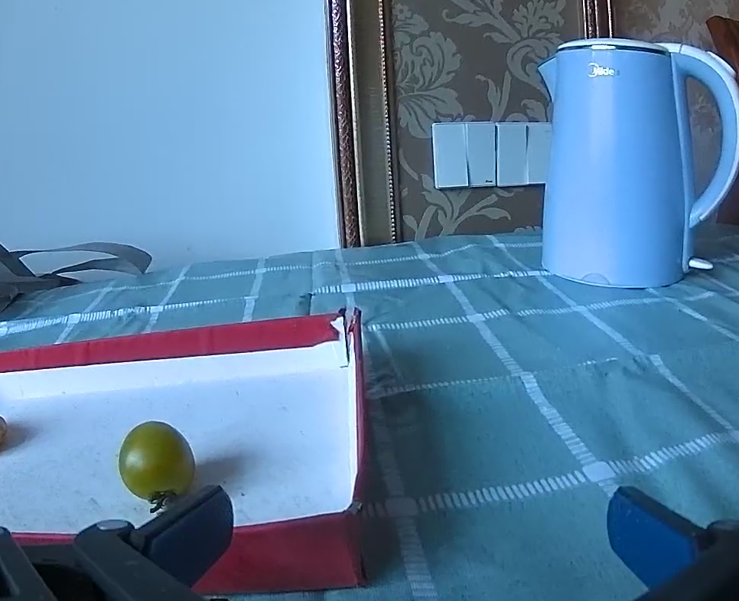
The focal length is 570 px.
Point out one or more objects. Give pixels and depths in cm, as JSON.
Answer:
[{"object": "green tomato", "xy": [155, 460], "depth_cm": 22.4}, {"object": "red tray", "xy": [288, 332], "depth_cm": 35.0}]

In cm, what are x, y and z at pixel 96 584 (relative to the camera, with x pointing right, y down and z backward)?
(-4.4, 4.3, -7.4)

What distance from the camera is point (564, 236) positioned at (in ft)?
1.701

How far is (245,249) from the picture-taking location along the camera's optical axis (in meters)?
0.786

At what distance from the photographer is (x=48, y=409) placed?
0.321 m

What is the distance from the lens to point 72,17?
2.208 feet

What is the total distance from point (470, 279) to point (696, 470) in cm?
32.1

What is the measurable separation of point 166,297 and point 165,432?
0.342 meters

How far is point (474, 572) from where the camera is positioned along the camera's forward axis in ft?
0.607

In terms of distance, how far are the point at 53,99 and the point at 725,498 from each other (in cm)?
88.3

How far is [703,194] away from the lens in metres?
0.468

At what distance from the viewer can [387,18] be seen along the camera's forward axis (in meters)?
0.684

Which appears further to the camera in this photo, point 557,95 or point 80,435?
point 557,95

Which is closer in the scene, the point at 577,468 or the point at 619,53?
the point at 577,468

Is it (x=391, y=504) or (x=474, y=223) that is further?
(x=474, y=223)

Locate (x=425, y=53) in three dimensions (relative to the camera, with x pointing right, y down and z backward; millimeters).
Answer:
(68, -330, -707)

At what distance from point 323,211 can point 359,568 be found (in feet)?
2.095

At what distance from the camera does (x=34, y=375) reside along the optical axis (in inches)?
13.53
